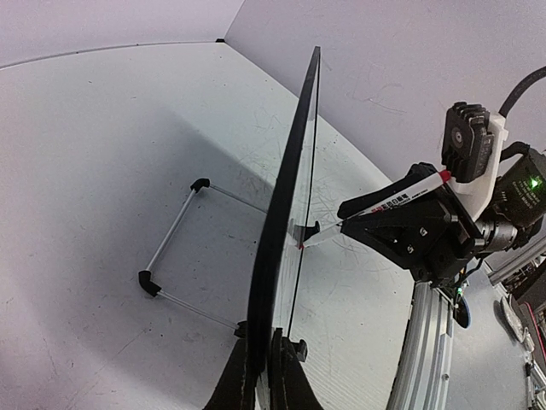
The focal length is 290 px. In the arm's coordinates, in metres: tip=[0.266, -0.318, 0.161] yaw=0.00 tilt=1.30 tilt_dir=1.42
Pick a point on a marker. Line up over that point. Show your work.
Marker: pixel (437, 179)
Where the gripper would land: (171, 392)
Error right in the image: about 0.117 m
Error up in the image: about 0.113 m
Image right, in the arm's axes = (cos(yaw), sin(yaw)) = (cos(0.00), sin(0.00)) = (1.000, 0.000)
Image up, in the arm's axes = (-sin(yaw), cos(yaw)) = (0.000, 1.000)
Move = error right * image right + error up * image up = 0.117 * (1.000, 0.000) + 0.113 * (0.000, 1.000) = (0.117, 0.113) m
Target = tip + move = (0.266, -0.318) + (0.117, 0.113) = (0.383, -0.205) m
Length of the move = sqrt(0.117^2 + 0.113^2) = 0.163 m
Already lined up (within 0.02 m)? 0.163 >= 0.02, so no
